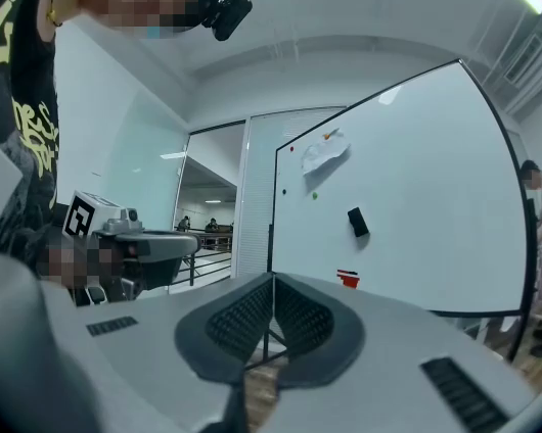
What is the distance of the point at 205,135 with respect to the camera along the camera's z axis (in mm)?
1706

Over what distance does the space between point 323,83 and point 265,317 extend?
2.158 m

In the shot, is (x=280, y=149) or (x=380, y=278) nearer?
(x=380, y=278)

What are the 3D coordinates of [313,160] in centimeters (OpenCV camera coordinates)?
(23.0, -29.8, 78.0)

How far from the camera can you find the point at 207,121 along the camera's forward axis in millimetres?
1731

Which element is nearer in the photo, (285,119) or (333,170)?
(333,170)

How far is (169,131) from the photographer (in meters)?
1.515

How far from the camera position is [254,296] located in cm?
8.8

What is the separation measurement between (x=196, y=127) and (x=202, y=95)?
2.341 feet

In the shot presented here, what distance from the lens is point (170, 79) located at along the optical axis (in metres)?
1.471

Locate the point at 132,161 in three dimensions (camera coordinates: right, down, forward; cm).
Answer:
(-140.6, -50.8, 118.7)

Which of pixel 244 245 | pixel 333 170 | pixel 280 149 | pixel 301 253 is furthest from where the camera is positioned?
pixel 244 245

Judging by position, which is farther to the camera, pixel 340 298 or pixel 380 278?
pixel 380 278

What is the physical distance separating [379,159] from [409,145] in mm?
124

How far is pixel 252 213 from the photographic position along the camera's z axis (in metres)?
1.338

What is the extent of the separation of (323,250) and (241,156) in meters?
1.236

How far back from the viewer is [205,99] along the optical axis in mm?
1843

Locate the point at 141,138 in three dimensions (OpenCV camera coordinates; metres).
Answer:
(-1.390, -0.788, 1.229)

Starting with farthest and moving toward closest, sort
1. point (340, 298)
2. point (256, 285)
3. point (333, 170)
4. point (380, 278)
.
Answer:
1. point (333, 170)
2. point (380, 278)
3. point (256, 285)
4. point (340, 298)

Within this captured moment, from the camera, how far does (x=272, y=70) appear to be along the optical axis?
5.209 ft

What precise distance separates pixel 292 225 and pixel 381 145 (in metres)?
0.588

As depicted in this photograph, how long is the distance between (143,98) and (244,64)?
1444 mm

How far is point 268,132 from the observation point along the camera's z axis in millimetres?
1445
